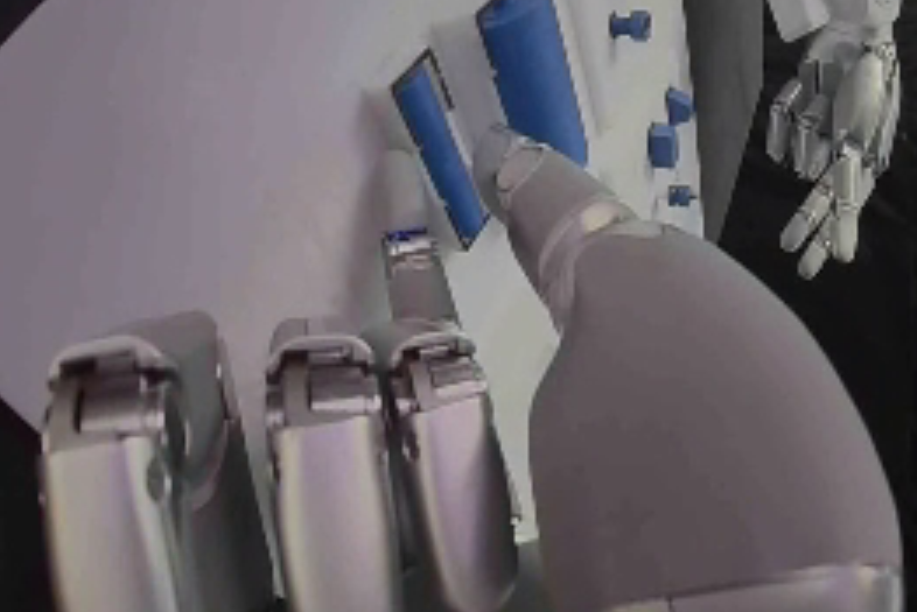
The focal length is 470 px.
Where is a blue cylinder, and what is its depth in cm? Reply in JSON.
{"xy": [523, 26], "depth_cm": 14.2}
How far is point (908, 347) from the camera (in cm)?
63.2
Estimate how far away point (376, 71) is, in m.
0.134
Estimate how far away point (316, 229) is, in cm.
12.7
